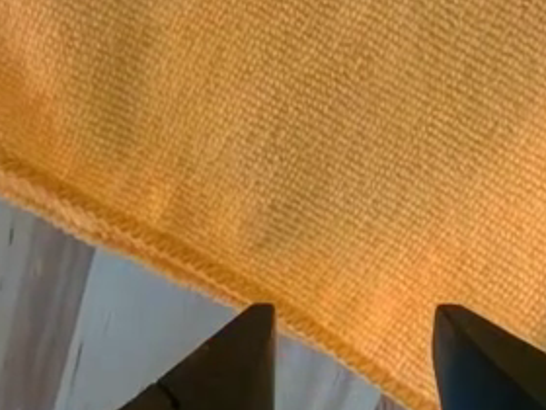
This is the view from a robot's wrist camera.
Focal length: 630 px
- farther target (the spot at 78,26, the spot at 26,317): spot at 26,317
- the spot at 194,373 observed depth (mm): 77
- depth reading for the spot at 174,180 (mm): 157
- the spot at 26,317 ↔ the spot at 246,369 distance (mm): 124
